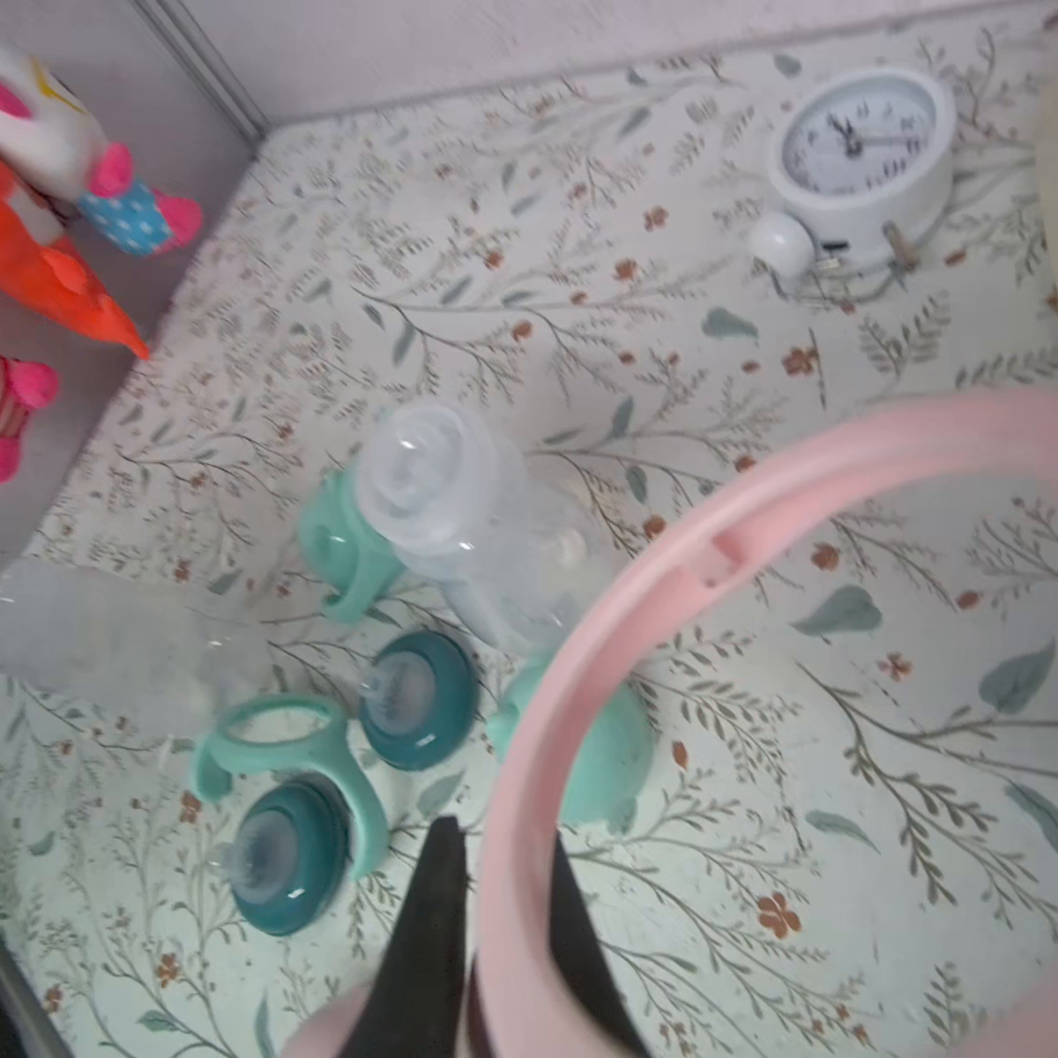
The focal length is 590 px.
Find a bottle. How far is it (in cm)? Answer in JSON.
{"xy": [485, 531], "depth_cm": 20.3}
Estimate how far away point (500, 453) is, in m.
0.206
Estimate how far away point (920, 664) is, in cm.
23.9
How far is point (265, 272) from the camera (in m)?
0.573
